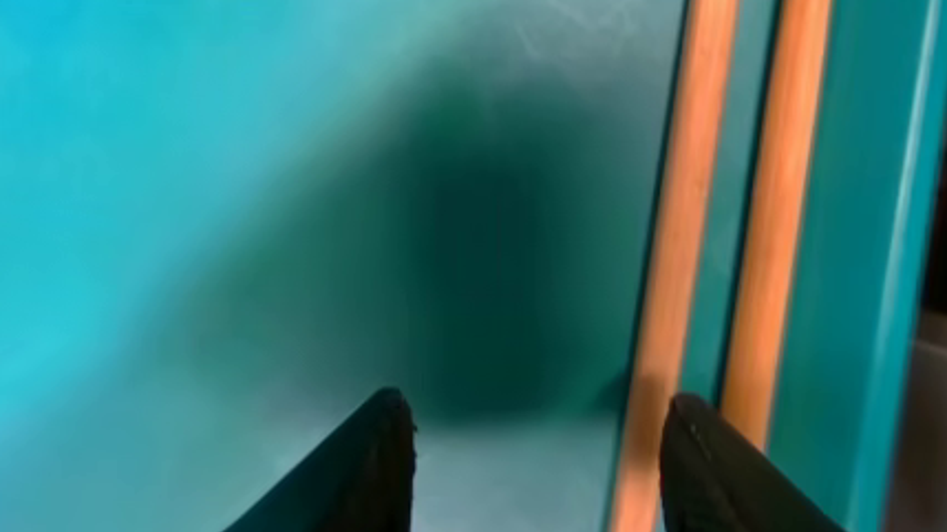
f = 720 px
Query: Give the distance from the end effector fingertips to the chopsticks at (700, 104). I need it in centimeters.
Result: 5.4 cm
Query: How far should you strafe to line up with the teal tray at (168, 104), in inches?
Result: left 2.3 in
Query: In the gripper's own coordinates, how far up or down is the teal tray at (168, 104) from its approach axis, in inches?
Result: up 1.3 in
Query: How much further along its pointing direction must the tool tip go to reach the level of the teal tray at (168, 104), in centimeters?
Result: 3.4 cm
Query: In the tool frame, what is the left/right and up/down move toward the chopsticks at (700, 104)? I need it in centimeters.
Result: right 2.6 cm, up 3.4 cm
